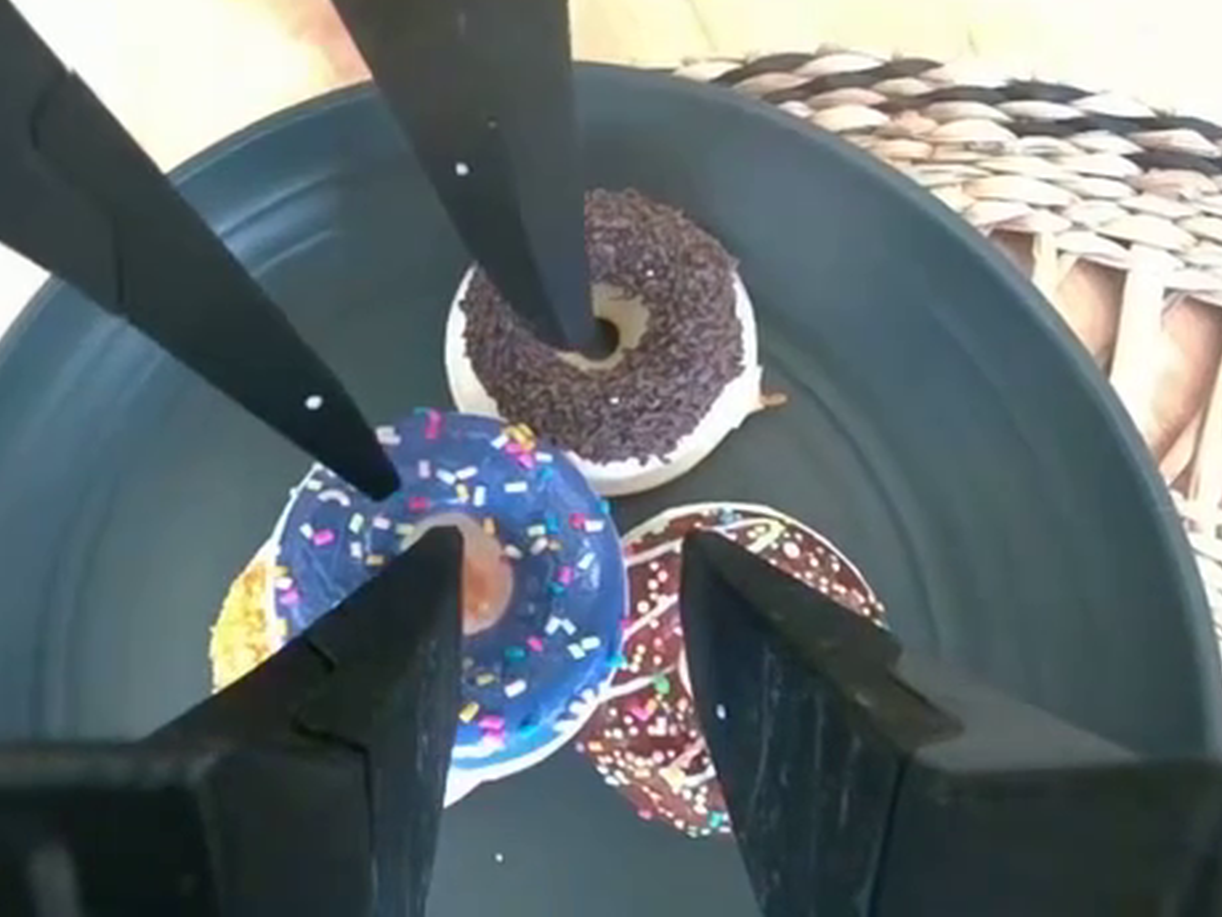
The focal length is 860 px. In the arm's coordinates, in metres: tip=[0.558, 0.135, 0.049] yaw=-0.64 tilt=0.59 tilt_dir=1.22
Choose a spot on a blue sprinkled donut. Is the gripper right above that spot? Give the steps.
Blue sprinkled donut: at (479, 469)
Going straight down, the gripper lands at: (582, 581)
Error right in the image ≈ -0.014 m
Error up in the image ≈ 0.015 m
Image right, in the arm's axes = (cos(yaw), sin(yaw)) = (cos(-0.64), sin(-0.64)) = (0.802, -0.597)
Image up, in the arm's axes = (-sin(yaw), cos(yaw)) = (0.597, 0.802)
Move = error right * image right + error up * image up = -0.014 * (0.802, -0.597) + 0.015 * (0.597, 0.802) = (-0.002, 0.020) m
New position = tip + move = (0.558, 0.135) + (-0.002, 0.020) = (0.556, 0.155) m
Length of the move = sqrt((-0.002)^2 + 0.020^2) = 0.02010 m
Lined up (within 0.02 m)? 0.02010 >= 0.02, so no
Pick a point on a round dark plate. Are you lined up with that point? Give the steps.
Round dark plate: at (952, 450)
Going straight down, the gripper lands at: (582, 581)
Error right in the image ≈ 0.054 m
Error up in the image ≈ 0.021 m
Image right, in the arm's axes = (cos(yaw), sin(yaw)) = (cos(-0.64), sin(-0.64)) = (0.802, -0.597)
Image up, in the arm's axes = (-sin(yaw), cos(yaw)) = (0.597, 0.802)
Move = error right * image right + error up * image up = 0.054 * (0.802, -0.597) + 0.021 * (0.597, 0.802) = (0.056, -0.015) m
New position = tip + move = (0.558, 0.135) + (0.056, -0.015) = (0.614, 0.120) m
Length of the move = sqrt(0.056^2 + (-0.015)^2) = 0.058 m
Lined up (within 0.02 m)? 0.058 >= 0.02, so no
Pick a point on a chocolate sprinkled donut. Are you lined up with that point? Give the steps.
Chocolate sprinkled donut: at (644, 745)
Going straight down, the gripper lands at: (582, 581)
Error right in the image ≈ 0.007 m
Error up in the image ≈ -0.022 m
Image right, in the arm's axes = (cos(yaw), sin(yaw)) = (cos(-0.64), sin(-0.64)) = (0.802, -0.597)
Image up, in the arm's axes = (-sin(yaw), cos(yaw)) = (0.597, 0.802)
Move = error right * image right + error up * image up = 0.007 * (0.802, -0.597) + (-0.022) * (0.597, 0.802) = (-0.008, -0.022) m
New position = tip + move = (0.558, 0.135) + (-0.008, -0.022) = (0.550, 0.113) m
Length of the move = sqrt((-0.008)^2 + (-0.022)^2) = 0.023 m
Lined up (within 0.02 m)? 0.023 >= 0.02, so no
